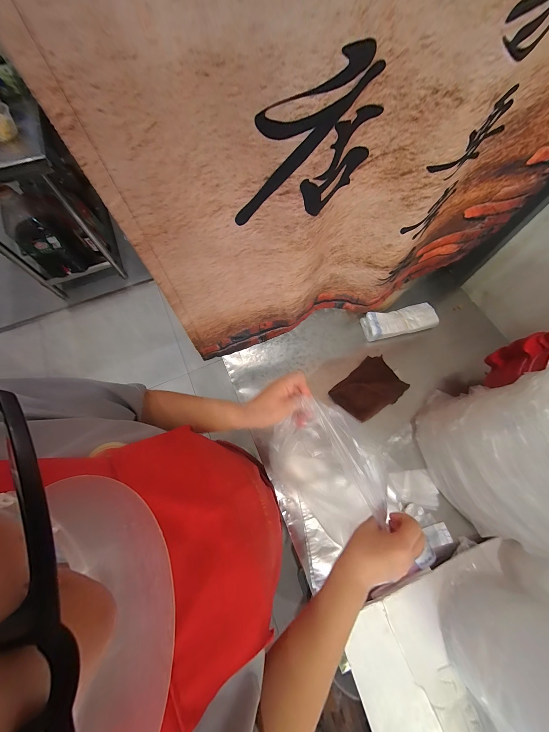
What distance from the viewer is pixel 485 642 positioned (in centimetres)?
38.2

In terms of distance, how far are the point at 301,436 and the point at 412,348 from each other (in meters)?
0.48

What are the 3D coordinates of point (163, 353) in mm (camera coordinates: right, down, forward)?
(-684, -79, 1500)

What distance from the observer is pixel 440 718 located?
434 millimetres

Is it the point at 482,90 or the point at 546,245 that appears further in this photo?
the point at 546,245

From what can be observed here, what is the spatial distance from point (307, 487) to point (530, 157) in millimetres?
706

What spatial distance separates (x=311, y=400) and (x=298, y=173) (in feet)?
1.00

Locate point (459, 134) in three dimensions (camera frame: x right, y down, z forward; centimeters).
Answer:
(21.2, -26.4, 27.9)

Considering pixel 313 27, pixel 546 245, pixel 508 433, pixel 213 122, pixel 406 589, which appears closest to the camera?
pixel 313 27

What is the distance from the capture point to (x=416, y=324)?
71.3 cm

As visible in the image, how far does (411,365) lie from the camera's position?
0.70 metres

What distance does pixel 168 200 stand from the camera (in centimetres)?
23.1

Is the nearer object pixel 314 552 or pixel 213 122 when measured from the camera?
pixel 213 122

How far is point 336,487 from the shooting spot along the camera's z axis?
18.97 inches

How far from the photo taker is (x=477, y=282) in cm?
81.1

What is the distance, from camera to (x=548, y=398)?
34.2 centimetres

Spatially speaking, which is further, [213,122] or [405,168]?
[405,168]

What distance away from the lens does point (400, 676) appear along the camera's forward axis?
1.489 ft

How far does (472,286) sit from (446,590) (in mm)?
858

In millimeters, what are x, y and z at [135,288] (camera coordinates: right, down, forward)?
(-972, -545, 1708)

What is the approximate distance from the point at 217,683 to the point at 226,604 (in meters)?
0.05

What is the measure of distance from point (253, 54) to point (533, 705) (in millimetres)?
752

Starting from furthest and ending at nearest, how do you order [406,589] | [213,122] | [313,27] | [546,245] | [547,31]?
[546,245]
[406,589]
[547,31]
[213,122]
[313,27]
